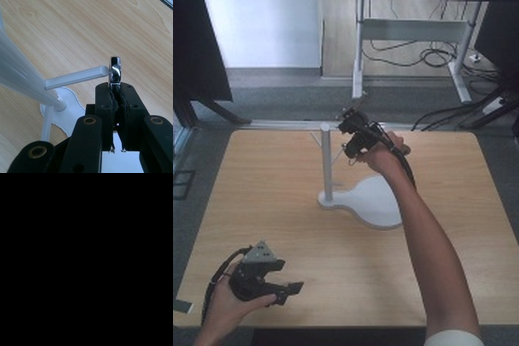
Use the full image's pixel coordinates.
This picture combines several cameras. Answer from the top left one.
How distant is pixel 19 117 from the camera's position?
0.833 ft

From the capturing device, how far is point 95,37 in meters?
0.28

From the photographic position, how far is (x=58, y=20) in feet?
0.95

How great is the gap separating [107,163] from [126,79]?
13.6 centimetres

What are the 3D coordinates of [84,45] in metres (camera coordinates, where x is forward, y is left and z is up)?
(0.279, 0.003, 0.072)

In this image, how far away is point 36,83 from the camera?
0.345 feet

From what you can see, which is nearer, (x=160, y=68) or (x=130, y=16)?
(x=160, y=68)

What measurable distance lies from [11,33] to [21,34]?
0.02 m

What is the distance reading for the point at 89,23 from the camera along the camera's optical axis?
0.947ft

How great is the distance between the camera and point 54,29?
28.7 cm

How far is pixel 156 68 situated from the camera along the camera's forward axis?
0.880 ft

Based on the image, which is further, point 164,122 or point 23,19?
point 23,19

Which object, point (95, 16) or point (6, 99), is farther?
point (95, 16)

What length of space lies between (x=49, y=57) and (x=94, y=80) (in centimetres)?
8.7

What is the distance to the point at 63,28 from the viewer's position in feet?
0.94

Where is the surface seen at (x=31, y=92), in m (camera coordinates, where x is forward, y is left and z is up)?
(0.109, 0.037, -0.004)
